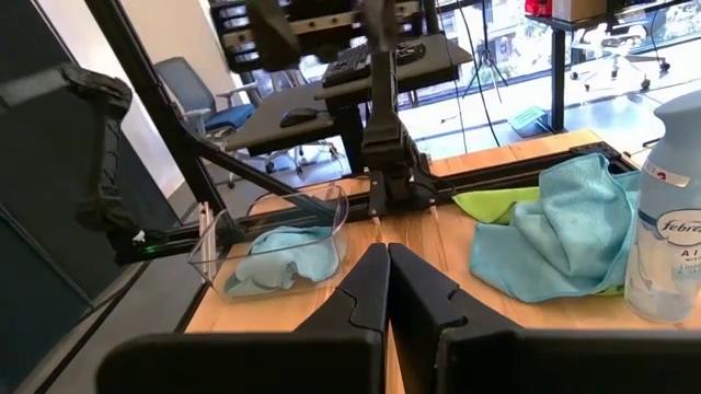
Estimate the real-world distance between the spot at [364, 154] and the spot at [577, 105]. roughly 3.05 meters
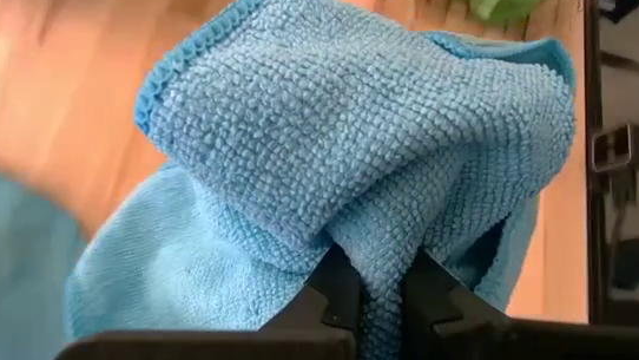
Estimate the real-world distance between the spot at [90, 236] and the spot at [304, 141]. roughly 0.33 meters
